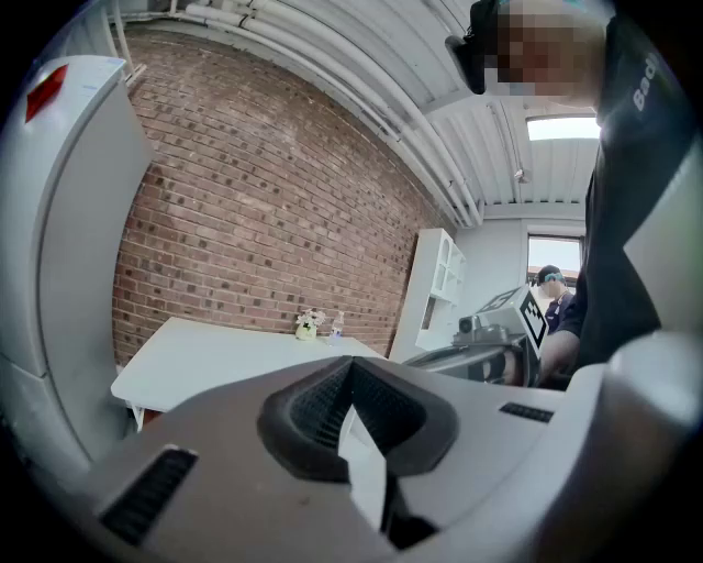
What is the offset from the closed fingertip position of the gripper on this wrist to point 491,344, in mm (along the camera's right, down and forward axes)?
(135, 16, 24)

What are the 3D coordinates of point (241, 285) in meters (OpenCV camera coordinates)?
(-0.608, 0.042, 0.801)

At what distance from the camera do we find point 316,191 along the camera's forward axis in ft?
3.315

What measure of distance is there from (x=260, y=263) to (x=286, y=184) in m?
0.497

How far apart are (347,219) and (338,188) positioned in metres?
0.234

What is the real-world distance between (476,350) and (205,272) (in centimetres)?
103.2

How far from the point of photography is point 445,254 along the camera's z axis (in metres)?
1.650

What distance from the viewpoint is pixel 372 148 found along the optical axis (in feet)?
4.158

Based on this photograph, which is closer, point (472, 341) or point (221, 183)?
point (472, 341)

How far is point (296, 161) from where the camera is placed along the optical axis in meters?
0.891

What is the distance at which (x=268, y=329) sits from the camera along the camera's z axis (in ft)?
3.011

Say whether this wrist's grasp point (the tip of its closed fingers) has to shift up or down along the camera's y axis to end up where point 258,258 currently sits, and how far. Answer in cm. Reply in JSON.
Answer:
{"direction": "up", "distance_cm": 15.8}

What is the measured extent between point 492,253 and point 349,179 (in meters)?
2.372

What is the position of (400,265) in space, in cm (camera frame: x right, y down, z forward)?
(48.9, -12.6, 166.2)

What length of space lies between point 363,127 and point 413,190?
874 millimetres

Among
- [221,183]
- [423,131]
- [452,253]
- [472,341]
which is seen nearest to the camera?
[472,341]

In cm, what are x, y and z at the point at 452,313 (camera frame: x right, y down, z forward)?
(136.7, 50.0, 205.8)

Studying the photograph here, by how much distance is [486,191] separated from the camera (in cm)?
194.0

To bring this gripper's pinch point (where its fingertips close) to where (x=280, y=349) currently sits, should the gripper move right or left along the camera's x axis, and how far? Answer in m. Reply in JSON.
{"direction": "left", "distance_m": 0.375}

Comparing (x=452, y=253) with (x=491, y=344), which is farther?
(x=452, y=253)

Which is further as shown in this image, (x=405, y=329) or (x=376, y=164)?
(x=405, y=329)

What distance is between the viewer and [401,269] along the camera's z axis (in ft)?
5.503

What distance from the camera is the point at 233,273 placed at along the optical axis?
771 mm

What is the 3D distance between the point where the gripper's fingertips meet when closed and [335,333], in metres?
0.946

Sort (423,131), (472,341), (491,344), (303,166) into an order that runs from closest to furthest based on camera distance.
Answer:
(491,344) → (472,341) → (303,166) → (423,131)

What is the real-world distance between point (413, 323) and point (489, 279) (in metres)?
1.559

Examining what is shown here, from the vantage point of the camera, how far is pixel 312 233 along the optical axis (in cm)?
103.3
